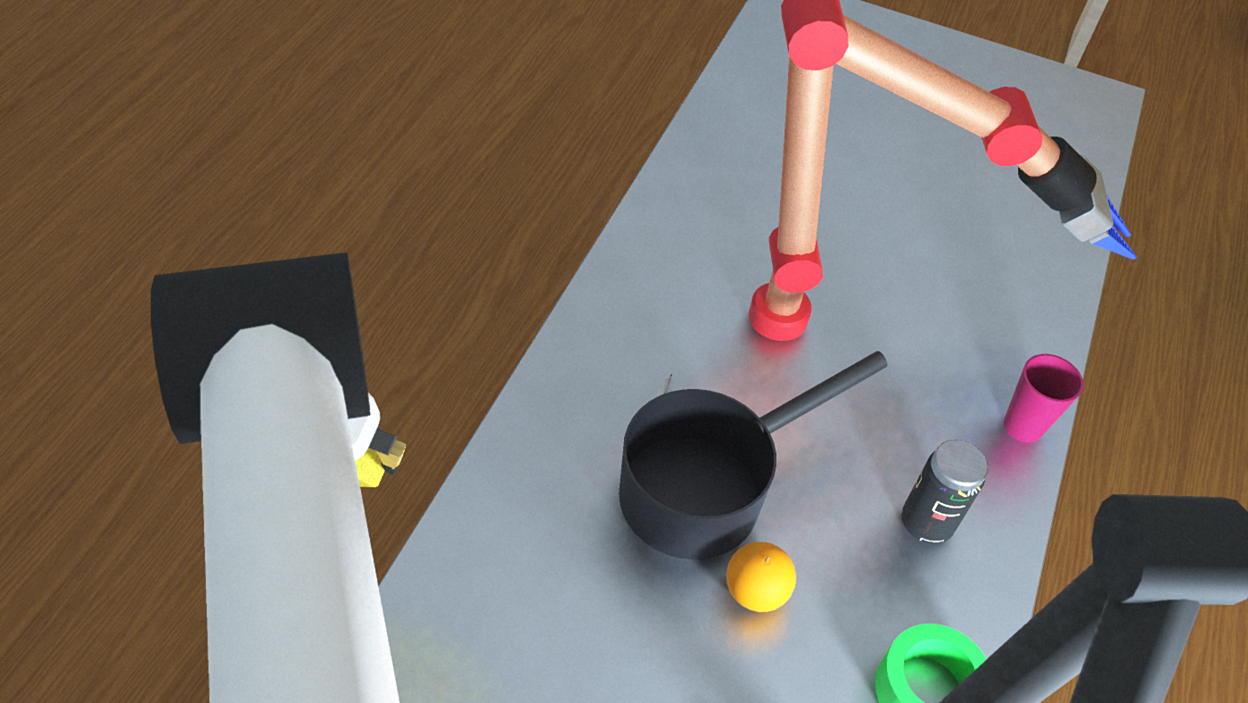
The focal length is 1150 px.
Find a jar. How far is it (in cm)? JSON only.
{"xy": [944, 491], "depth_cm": 124.1}
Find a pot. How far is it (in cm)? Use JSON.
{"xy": [709, 464], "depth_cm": 136.5}
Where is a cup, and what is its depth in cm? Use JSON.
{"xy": [1037, 408], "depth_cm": 136.5}
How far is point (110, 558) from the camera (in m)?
2.17
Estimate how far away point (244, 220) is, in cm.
272.4
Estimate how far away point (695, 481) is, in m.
1.35
